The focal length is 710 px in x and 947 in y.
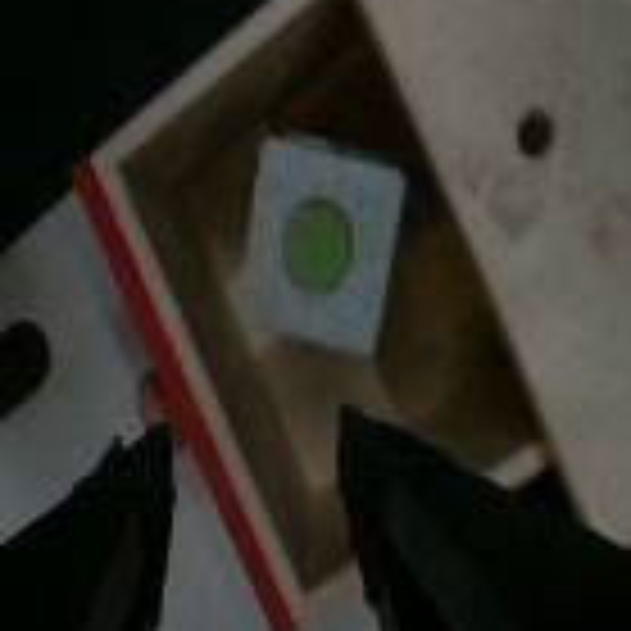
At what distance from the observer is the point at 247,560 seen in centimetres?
19.1

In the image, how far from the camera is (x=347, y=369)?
285 millimetres

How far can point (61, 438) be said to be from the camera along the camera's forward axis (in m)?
0.286

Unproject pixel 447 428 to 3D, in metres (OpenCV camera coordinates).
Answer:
(0.044, 0.029, 0.250)

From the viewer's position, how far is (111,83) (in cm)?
28.2

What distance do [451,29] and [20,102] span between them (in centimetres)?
18.5

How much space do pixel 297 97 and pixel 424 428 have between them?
0.348 feet

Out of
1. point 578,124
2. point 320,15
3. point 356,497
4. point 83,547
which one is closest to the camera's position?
point 83,547

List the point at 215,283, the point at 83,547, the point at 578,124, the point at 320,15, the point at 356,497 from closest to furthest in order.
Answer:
the point at 83,547
the point at 356,497
the point at 578,124
the point at 320,15
the point at 215,283

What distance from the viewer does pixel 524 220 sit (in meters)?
0.181

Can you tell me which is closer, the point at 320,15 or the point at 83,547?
the point at 83,547

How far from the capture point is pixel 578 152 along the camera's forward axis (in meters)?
0.181

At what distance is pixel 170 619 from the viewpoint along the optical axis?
289 millimetres

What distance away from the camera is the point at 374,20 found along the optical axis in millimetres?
180

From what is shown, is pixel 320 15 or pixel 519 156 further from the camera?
pixel 320 15

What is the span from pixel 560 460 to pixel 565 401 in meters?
0.011

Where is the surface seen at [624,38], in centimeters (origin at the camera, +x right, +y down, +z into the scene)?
(7.2, -4.9, 18.0)

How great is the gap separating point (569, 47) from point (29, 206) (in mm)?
206

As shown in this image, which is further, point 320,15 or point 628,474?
point 320,15

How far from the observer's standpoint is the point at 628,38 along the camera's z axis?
0.180 meters

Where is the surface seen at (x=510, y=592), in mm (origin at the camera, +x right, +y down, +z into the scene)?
(22, 24, 83)

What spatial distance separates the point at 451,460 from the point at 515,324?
0.226 ft
